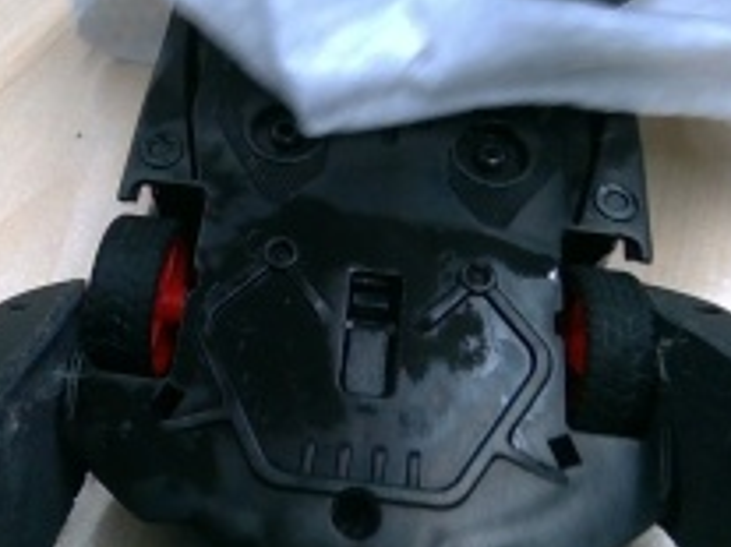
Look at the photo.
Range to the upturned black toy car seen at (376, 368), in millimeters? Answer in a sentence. The camera sees the upturned black toy car seen at (376, 368) at a depth of 79 mm.
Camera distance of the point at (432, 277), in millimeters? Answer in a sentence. From where the picture was taken, the point at (432, 277) is about 83 mm away.
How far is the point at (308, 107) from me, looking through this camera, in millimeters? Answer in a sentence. The camera sees the point at (308, 107) at a depth of 86 mm.
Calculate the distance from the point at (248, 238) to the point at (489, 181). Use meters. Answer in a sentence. The point at (489, 181) lies at a distance from the point at (248, 238) of about 0.028 m.
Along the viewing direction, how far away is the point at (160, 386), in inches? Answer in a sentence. From where the picture was taken, the point at (160, 386) is about 3.1 in away.
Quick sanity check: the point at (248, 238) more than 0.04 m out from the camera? yes
